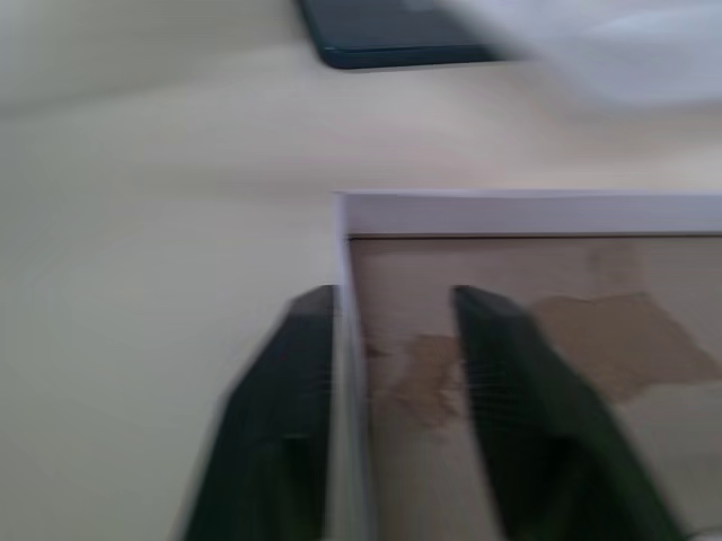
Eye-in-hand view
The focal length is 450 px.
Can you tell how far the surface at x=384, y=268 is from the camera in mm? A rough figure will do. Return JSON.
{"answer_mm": 132}

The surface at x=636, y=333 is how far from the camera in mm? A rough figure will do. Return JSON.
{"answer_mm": 136}

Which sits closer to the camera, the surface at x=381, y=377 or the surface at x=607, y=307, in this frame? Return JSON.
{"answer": "surface at x=381, y=377"}

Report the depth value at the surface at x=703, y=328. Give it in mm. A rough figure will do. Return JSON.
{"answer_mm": 140}

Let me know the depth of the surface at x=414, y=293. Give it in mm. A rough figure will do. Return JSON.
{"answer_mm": 130}

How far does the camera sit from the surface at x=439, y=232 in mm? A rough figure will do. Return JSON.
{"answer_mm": 140}

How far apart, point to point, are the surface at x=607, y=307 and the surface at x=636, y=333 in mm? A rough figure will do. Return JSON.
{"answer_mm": 11}

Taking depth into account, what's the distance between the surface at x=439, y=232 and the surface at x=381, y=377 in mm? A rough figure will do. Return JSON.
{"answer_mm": 52}

